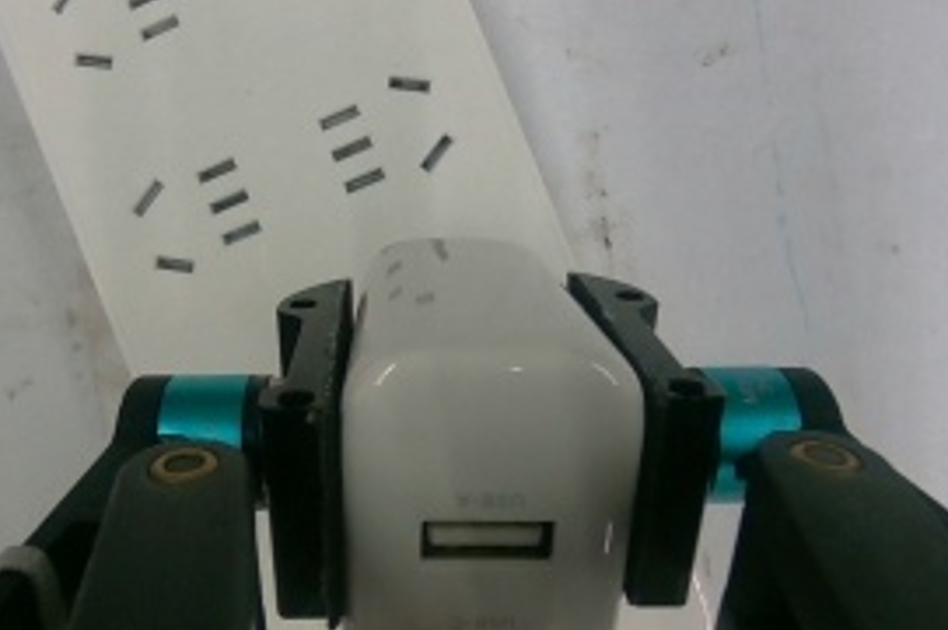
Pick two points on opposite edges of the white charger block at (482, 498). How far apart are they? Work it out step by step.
Actual span ≈ 3.2 cm
Edges: (343, 497), (629, 501)
Span in the image = √((629 - 343)² + (501 - 497)²) = 286 px
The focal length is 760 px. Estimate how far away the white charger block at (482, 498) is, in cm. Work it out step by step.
Depth = focal length × actual span / span in the image = 760 × 3.2 / 286 = 8.5 cm
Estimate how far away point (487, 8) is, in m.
0.17
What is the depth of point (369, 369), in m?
0.08
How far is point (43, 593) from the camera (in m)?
0.07
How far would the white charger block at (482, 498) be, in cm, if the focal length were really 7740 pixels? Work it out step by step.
Depth = focal length × actual span / span in the image = 7740 × 3.2 / 286 = 86.6 cm
